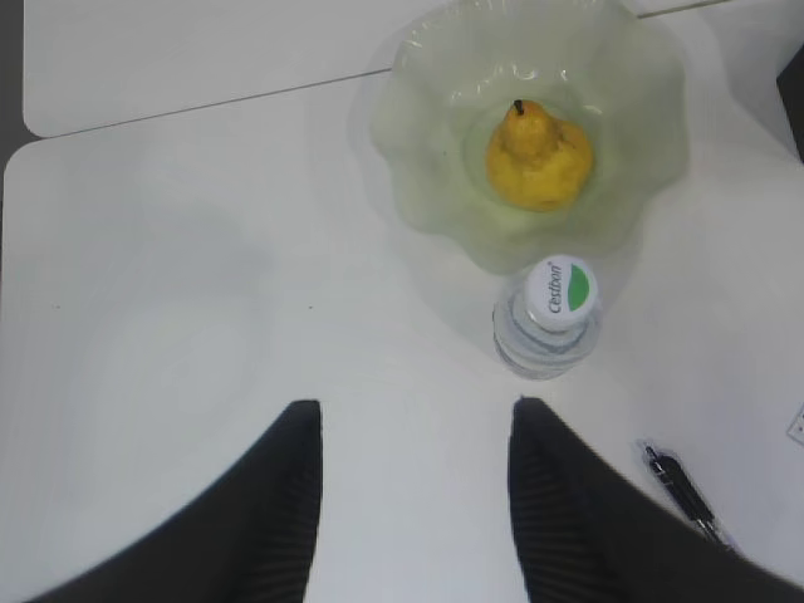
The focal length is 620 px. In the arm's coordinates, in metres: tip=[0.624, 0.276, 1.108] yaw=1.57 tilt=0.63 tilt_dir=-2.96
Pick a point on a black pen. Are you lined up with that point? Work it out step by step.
Black pen: pixel (666, 467)
Spot straight below the gripper: (470, 440)
Error right in the picture ≈ 0.128 m
Error up in the picture ≈ -0.016 m
Picture right, in the arm's axes = (cos(yaw), sin(yaw)) = (cos(1.57), sin(1.57)) = (0.001, 1.000)
Picture up, in the arm's axes = (-sin(yaw), cos(yaw)) = (-1.000, 0.001)
Move = error right · picture right + error up · picture up = 0.128 · (0.001, 1.000) + (-0.016) · (-1.000, 0.001) = (0.016, 0.128) m
Target = tip + move = (0.624, 0.276) + (0.016, 0.128) = (0.640, 0.404) m
Length of the move = √(0.016² + 0.128²) = 0.129 m
Lined up (within 0.02 m)? 0.129 ≥ 0.02, so no
